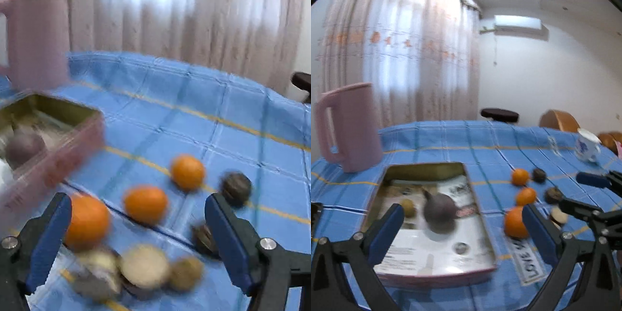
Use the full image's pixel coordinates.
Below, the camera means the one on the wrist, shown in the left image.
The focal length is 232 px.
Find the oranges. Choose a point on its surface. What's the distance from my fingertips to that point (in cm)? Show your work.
Where the fingertips would meet: pixel (139, 198), depth ≈ 12.9 cm
Oranges: pixel (146, 204), depth ≈ 19.1 cm
Ahead = object depth − fingertip depth = 19.1 − 12.9 = 6.2 cm
Right of the fingertips ≈ 0.7 cm
Down from the fingertips ≈ 2.2 cm
Distance = √(ahead² + right² + down²) = √(6.2² + 0.7² + 2.2²) = 6.6 cm
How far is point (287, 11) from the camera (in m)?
1.609
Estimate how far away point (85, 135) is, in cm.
25.7
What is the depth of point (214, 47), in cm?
141.7
